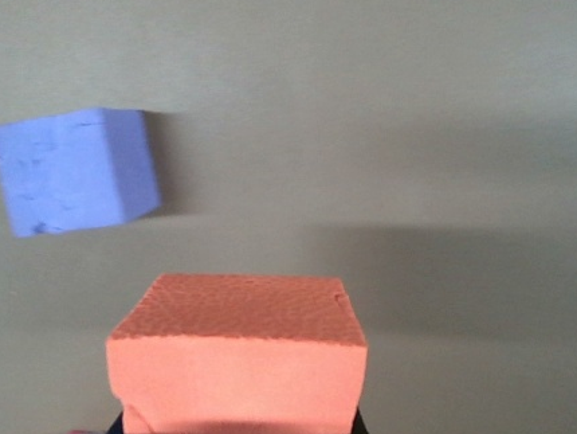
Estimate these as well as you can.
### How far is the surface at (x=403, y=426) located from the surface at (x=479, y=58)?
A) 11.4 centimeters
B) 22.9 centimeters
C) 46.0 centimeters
B

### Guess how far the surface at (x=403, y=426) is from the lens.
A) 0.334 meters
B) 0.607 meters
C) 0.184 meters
A

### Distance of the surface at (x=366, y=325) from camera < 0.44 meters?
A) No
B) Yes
B

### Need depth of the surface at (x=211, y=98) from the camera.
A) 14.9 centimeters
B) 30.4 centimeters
B

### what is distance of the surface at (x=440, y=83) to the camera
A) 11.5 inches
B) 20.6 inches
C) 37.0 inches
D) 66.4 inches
A

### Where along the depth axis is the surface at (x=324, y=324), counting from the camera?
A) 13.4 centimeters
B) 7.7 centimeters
A

